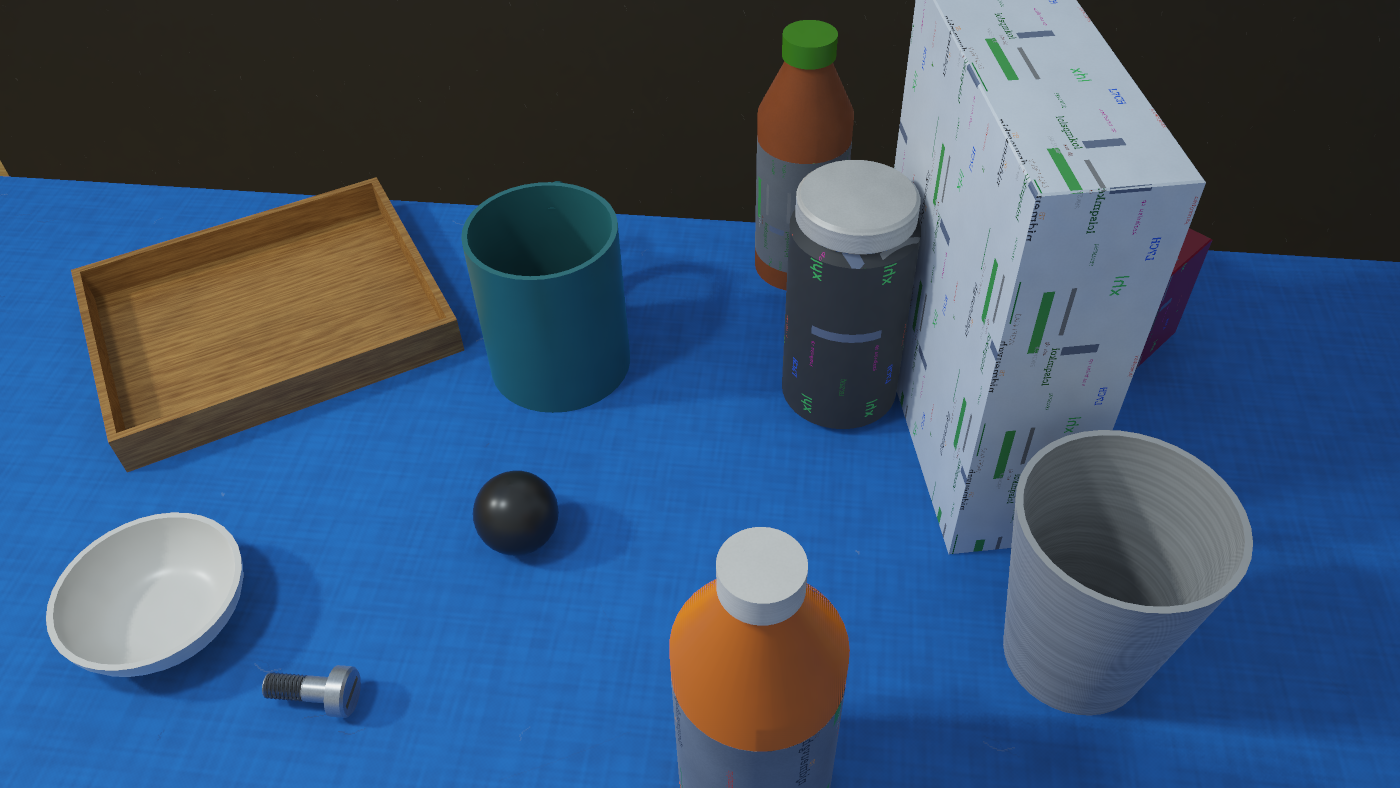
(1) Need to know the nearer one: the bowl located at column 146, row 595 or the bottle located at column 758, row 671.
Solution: The bottle.
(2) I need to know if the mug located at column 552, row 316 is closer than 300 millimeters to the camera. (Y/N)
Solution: N.
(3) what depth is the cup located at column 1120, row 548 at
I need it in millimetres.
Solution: Around 510 millimeters.
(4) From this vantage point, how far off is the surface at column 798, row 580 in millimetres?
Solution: Around 356 millimeters.
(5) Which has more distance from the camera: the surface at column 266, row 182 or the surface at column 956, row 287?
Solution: The surface at column 266, row 182.
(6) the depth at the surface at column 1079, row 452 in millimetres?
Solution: Around 479 millimeters.
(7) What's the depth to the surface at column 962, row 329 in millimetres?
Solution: Around 503 millimeters.
